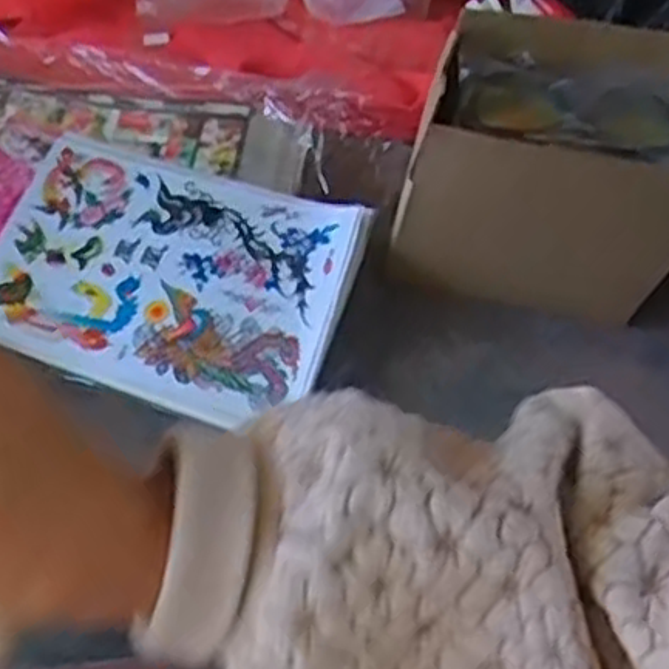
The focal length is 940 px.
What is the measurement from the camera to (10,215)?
662 mm

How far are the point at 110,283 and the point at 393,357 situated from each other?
20.8 centimetres

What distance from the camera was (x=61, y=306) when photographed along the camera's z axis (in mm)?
638

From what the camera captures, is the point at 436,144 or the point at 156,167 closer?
the point at 436,144

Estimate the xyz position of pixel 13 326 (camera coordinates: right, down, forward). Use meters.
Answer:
(-0.217, -0.005, 0.628)

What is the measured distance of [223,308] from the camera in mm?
640

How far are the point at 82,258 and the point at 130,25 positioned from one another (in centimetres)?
24.9

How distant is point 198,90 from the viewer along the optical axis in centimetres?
74.4

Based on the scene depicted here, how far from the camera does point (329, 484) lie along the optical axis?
10.42 inches

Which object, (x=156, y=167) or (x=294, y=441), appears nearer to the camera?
(x=294, y=441)

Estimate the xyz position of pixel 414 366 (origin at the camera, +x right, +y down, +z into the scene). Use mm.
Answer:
(59, 24, 698)

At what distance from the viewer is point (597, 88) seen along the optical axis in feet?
2.00

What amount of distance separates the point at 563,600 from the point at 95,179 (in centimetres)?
51.4

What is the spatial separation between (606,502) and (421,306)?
408 mm

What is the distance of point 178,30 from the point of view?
79.8cm

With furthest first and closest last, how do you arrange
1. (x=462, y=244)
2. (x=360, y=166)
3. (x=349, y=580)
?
1. (x=360, y=166)
2. (x=462, y=244)
3. (x=349, y=580)

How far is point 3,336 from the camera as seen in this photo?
2.051ft

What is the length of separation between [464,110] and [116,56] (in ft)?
1.07

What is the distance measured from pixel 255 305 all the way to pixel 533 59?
0.24 metres

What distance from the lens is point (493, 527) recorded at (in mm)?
265

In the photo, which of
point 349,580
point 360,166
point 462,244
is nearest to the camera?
point 349,580

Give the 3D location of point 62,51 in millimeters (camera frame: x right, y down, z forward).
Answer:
(-228, -237, 775)

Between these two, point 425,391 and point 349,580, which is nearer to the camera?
point 349,580
